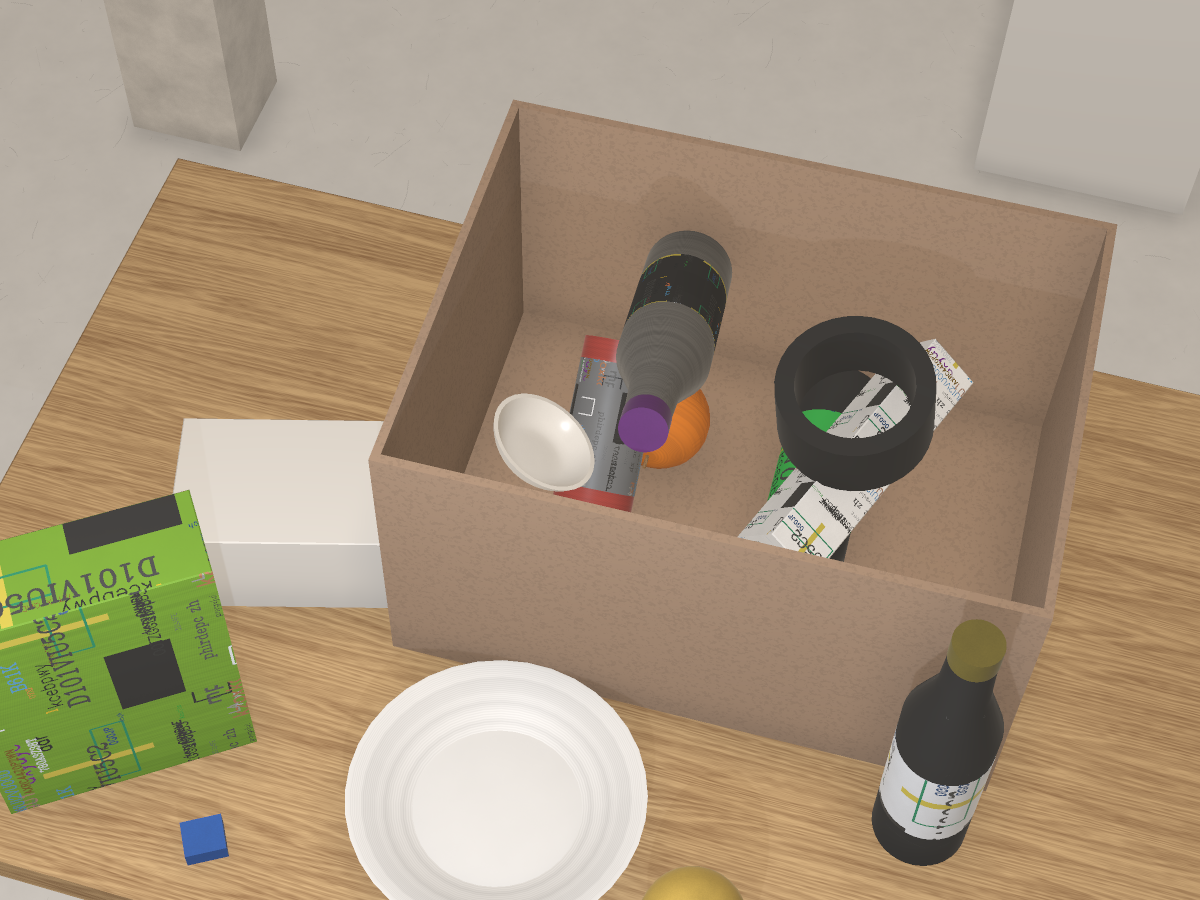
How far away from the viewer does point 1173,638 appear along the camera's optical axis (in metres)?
1.402

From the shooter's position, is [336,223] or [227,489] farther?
[336,223]

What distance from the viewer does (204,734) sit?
51.80 inches

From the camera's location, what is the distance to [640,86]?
2.761 m

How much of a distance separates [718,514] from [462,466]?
182 millimetres

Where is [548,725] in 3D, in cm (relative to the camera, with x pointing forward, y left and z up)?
(134.8, 3.3, -17.9)

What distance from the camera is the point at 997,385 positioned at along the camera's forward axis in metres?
1.472

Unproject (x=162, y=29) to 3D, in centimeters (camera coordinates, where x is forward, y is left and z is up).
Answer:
(253.2, 53.3, 51.2)

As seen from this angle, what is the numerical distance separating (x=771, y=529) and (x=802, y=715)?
120 mm

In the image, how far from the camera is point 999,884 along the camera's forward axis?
1.299 m

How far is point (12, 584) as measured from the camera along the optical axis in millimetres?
1165

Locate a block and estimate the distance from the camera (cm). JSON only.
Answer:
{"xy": [204, 839], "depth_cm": 129.4}

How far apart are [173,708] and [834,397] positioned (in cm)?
49.2

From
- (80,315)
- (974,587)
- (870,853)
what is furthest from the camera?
(80,315)

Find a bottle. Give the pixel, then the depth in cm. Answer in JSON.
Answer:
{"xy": [670, 333], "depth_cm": 128.2}

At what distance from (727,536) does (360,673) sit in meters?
0.318

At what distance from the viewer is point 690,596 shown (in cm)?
123.6

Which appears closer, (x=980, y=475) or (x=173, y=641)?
(x=173, y=641)

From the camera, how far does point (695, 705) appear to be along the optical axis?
1345mm
